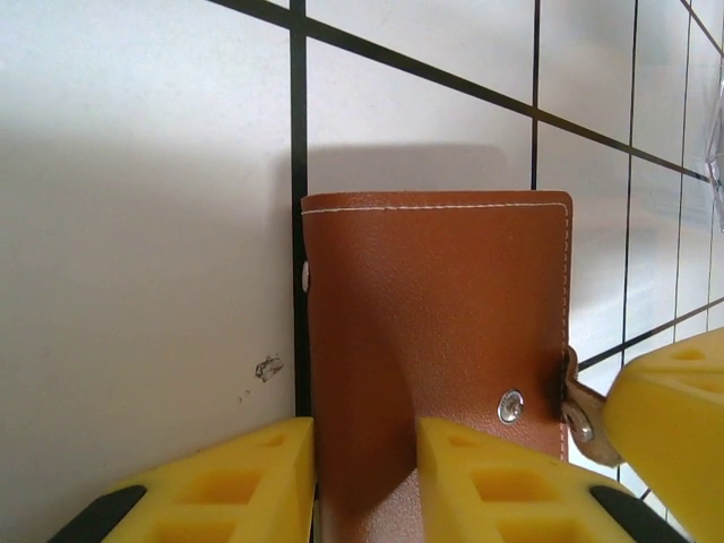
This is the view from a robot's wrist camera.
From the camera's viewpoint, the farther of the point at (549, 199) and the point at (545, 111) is the point at (545, 111).
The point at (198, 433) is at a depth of 8.1 centimeters.
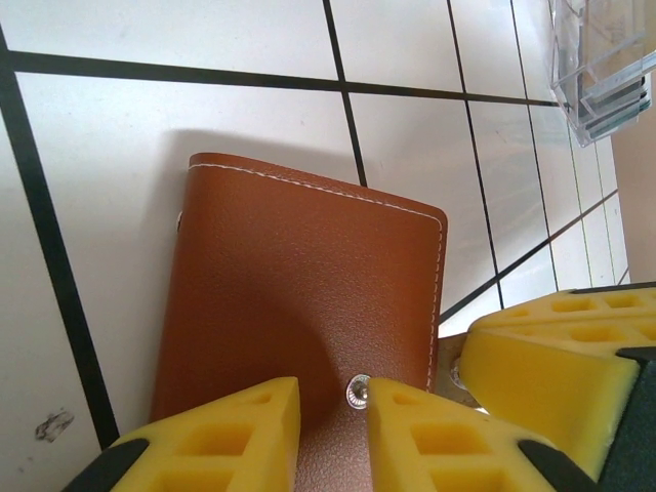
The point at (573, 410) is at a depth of 8.4 centimeters.
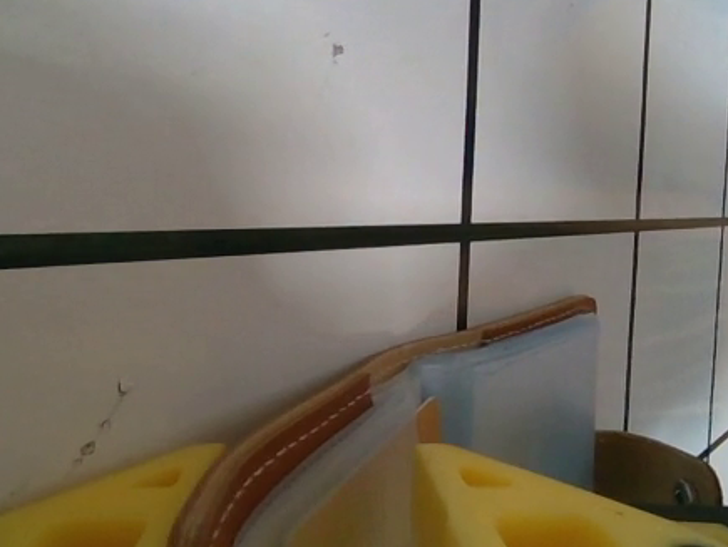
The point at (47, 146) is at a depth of 7.4 centimeters.
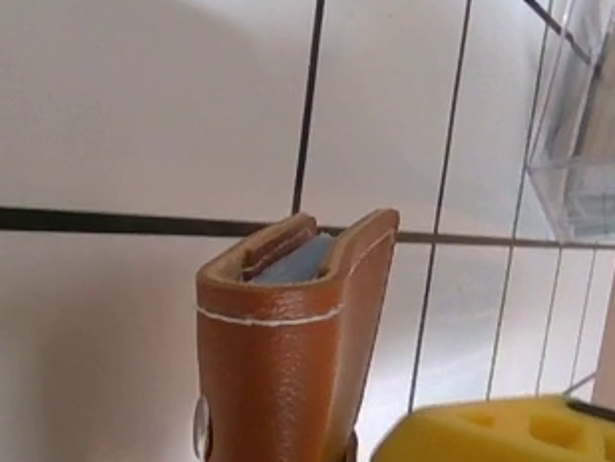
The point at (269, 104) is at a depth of 18.8 centimeters.
